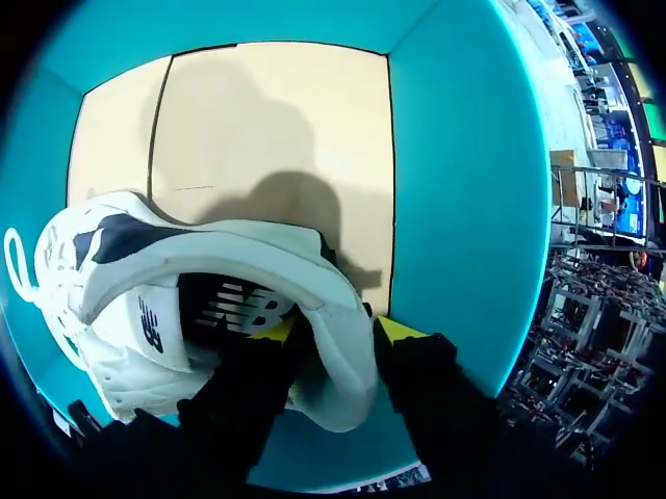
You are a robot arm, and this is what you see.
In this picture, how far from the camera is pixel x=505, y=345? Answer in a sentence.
I'd estimate 76 mm.
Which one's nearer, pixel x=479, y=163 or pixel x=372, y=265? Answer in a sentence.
Pretty sure it's pixel x=479, y=163.
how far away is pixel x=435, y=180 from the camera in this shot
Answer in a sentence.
Its depth is about 131 mm.
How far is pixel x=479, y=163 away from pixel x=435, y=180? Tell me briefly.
Estimated: 39 mm.
